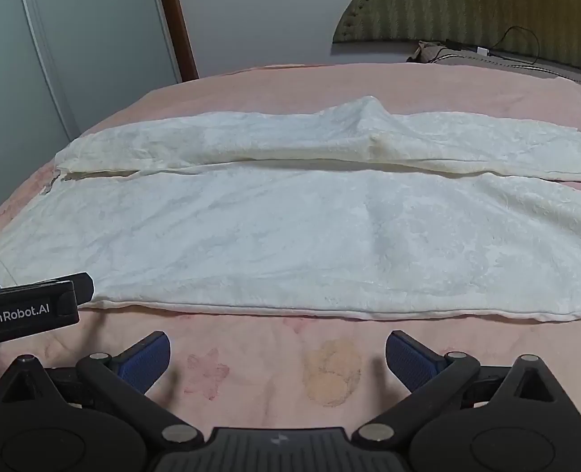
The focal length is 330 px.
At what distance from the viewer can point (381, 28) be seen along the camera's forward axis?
1.304 m

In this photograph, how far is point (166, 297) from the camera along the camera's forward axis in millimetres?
220

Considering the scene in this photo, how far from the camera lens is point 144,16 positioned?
50.49 inches

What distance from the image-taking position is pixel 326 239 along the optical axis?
25.8 cm

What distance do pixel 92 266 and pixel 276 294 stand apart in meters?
0.179

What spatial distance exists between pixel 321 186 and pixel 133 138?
0.276 meters

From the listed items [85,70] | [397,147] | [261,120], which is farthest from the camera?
[85,70]

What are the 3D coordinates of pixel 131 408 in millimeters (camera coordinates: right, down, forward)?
(-36, 38, 62)

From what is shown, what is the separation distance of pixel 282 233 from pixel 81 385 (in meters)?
0.207

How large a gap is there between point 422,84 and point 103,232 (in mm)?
608

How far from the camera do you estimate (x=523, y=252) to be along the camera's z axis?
0.702 ft

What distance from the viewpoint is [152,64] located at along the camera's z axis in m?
1.395

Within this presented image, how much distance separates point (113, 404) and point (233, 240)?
8.24 inches

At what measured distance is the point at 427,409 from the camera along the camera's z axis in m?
0.063

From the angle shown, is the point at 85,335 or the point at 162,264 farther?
the point at 162,264

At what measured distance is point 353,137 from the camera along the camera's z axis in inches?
12.83

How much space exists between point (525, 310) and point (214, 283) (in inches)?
8.33

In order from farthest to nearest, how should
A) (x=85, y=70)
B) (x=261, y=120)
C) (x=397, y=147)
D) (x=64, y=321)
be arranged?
(x=85, y=70) → (x=261, y=120) → (x=397, y=147) → (x=64, y=321)

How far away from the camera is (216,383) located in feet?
0.576

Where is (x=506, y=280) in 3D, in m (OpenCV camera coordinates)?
(0.150, 0.028, 0.197)

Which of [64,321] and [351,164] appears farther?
[351,164]

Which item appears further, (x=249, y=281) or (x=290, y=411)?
(x=249, y=281)

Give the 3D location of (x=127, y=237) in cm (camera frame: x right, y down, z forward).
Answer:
(-15.4, 0.0, 29.2)
